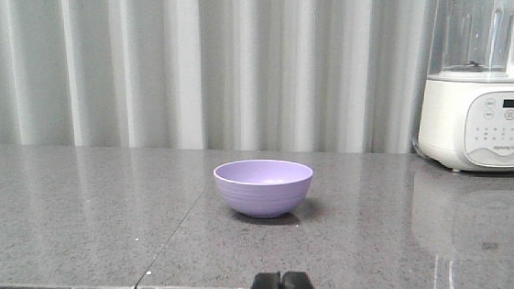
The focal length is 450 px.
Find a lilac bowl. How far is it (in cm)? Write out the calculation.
Pixel: (259, 188)
Endpoints: (218, 188), (308, 188)
Apparent span = 308 − 218 = 90 px
Physical span ≈ 11.4 cm
Distance from the camera = focal length × physical span ÷ apparent span = 450 × 11.4 ÷ 90 = 57.0 cm
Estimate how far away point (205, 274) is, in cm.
44.3
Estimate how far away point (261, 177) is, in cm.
66.3
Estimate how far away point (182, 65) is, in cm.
99.1
